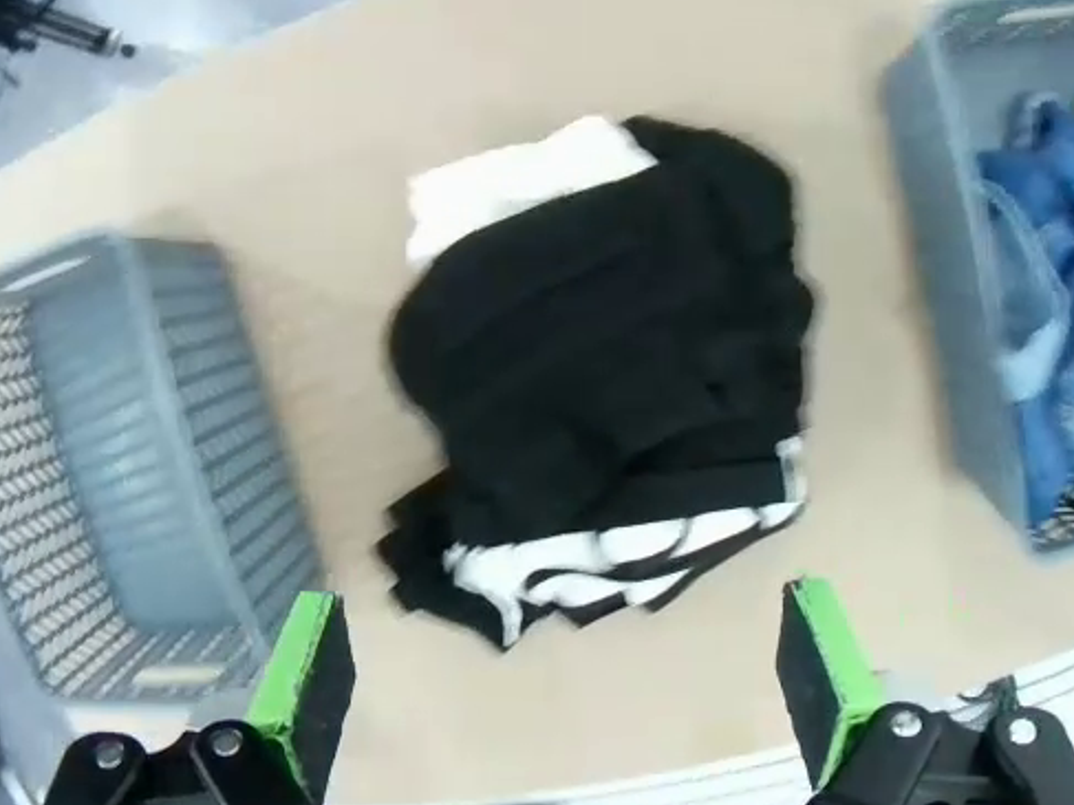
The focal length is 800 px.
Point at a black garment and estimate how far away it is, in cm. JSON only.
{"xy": [598, 353], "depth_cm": 40.2}
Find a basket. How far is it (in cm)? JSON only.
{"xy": [129, 481], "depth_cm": 55.7}
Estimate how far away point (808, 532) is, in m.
0.505
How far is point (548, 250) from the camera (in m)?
0.398
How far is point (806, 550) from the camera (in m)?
0.507
